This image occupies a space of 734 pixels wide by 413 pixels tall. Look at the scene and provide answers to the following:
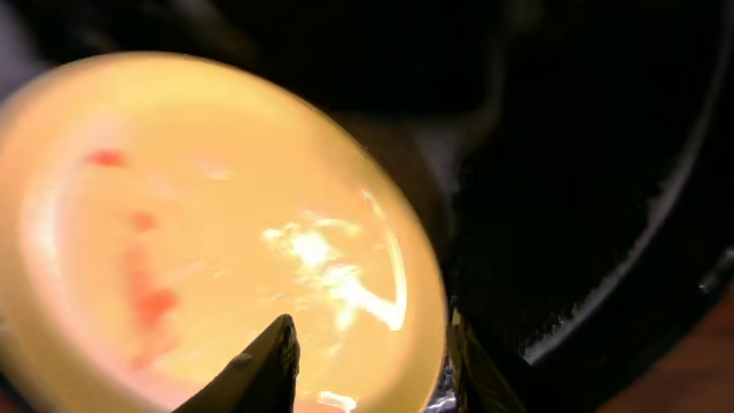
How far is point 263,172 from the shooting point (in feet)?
0.440

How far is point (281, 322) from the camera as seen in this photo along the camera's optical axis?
0.087 meters

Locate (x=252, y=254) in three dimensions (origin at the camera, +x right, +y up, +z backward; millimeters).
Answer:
(-43, -19, -144)

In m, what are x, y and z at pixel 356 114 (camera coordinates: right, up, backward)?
(-0.003, 0.031, -0.126)

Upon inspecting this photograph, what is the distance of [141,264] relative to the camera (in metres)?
0.152

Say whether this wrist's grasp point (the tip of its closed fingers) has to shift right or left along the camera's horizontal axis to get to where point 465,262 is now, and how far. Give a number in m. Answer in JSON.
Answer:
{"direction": "right", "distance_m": 0.038}

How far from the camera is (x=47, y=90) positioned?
0.444 ft

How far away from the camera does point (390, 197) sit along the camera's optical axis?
0.435 feet

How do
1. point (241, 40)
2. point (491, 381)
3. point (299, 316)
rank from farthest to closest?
point (299, 316) > point (241, 40) > point (491, 381)

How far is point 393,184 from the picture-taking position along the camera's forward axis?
0.434ft

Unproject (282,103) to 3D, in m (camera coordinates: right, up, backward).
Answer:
(-0.027, 0.034, -0.126)

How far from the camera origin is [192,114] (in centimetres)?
13.1

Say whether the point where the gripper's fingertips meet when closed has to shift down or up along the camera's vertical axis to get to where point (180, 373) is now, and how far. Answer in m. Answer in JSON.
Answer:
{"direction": "down", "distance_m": 0.040}

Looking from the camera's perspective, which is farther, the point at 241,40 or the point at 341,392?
the point at 341,392

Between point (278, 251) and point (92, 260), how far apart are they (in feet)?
0.271

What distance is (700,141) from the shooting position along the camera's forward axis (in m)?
0.115

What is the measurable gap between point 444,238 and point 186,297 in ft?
0.354

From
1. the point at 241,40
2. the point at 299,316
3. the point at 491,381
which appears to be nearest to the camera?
the point at 491,381

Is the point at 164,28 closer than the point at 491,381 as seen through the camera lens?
No

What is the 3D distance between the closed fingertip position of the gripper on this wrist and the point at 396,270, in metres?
0.048

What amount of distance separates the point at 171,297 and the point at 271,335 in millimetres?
97

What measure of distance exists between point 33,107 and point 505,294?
19.1 centimetres

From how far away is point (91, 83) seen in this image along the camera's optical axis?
0.435 ft

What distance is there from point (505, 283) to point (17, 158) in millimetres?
194

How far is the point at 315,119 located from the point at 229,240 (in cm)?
5.8

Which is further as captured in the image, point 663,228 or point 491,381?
point 663,228

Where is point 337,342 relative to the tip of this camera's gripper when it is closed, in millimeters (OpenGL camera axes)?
(-10, -21, -55)
